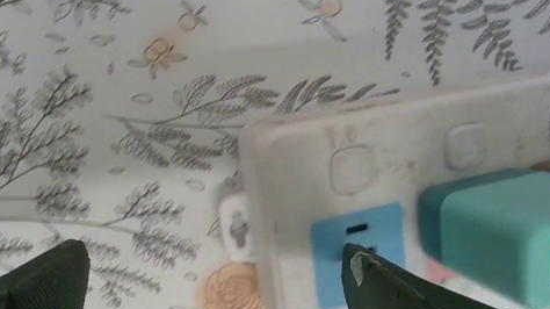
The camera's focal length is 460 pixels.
**Question:** Is the blue outlet seen at <331, 245>'s pixel column index in the image lower than the teal plug seen at <504, 235>'s? Answer in JSON.
**Answer:** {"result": "yes"}

**Question:** If arms enter from the left and right edges of the photo and the nearer arm always does the grasp, should the left arm take the teal plug seen at <504, 235>? Answer in JSON.
**Answer:** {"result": "no"}

